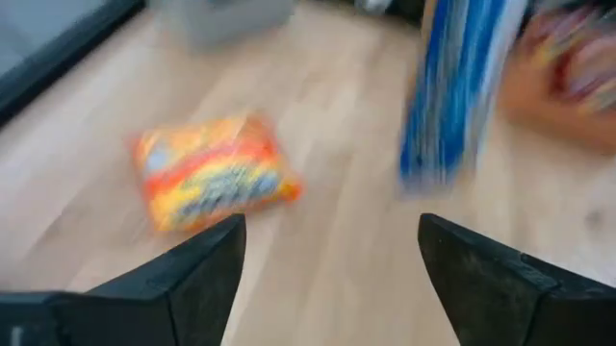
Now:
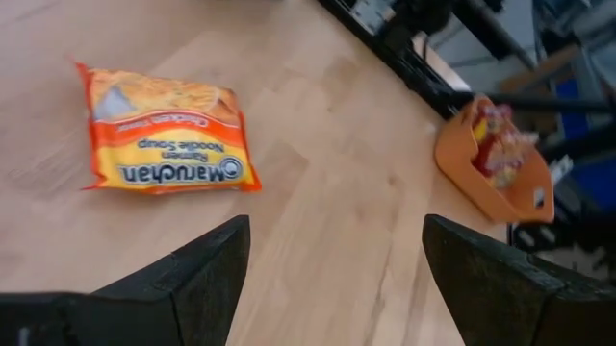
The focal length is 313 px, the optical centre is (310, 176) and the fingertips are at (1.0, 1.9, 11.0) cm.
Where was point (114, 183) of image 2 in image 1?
[167, 225]
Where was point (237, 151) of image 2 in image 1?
[268, 168]
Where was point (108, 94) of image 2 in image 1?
[150, 155]
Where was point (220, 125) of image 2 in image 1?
[247, 150]
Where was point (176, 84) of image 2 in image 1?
[202, 127]
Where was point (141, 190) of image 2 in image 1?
[190, 226]
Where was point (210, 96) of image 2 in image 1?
[233, 128]
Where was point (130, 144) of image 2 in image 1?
[174, 190]
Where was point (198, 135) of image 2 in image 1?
[228, 164]
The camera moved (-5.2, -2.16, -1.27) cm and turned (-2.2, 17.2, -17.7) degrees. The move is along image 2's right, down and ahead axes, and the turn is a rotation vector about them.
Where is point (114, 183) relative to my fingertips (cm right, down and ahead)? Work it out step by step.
In image 1: (167, 225)
Lens distortion: small
Without the rotation = (167, 225) rotated by (2.2, -17.2, 17.7) degrees = (24, 150)
Shift in x = 24 - 114 = -90 px
Pixels from centre = 24 - 310 = -286 px
Depth = (focal length * move right - pixels from centre * move ahead) / shift = (313 * (-5.2) - (-286) * (-1.27)) / (-90) = (-1627.6 - 363.22) / (-90) = -1990.82 / (-90) = 22.1 cm
Right of the camera: about -14.0 cm
Down from the camera: about 0.5 cm
Offset = (right, down, depth) - fingertips = (-14.0, 0.5, 22.1) - (1.0, 1.9, 11.0) = (-15.0, -1.4, 11.1) cm
Would the fingertips close on that exact spot? no
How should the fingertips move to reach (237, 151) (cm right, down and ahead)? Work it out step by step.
In image 1: (268, 168)
Lens distortion: small
Without the rotation = (268, 168) rotated by (2.2, -17.2, 17.7) degrees = (173, 126)
Shift in x = 173 - 237 = -64 px
Pixels from centre = 173 - 310 = -137 px
Depth = (focal length * move right - pixels from centre * move ahead) / shift = (313 * (-5.2) - (-137) * (-1.27)) / (-64) = (-1627.6 - 173.99) / (-64) = -1801.59 / (-64) = 28.1 cm
Right of the camera = (x - centre x) * depth / focal length = (237 - 310) * 28.1 / 313 = -6.6 cm
Down from the camera = (y - centre y) * depth / focal length = (151 - 176) * 28.1 / 313 = -2.2 cm
Offset = (right, down, depth) - fingertips = (-6.6, -2.2, 28.1) - (1.0, 1.9, 11.0) = (-7.6, -4.1, 17.1) cm
Would the fingertips close on that exact spot? no
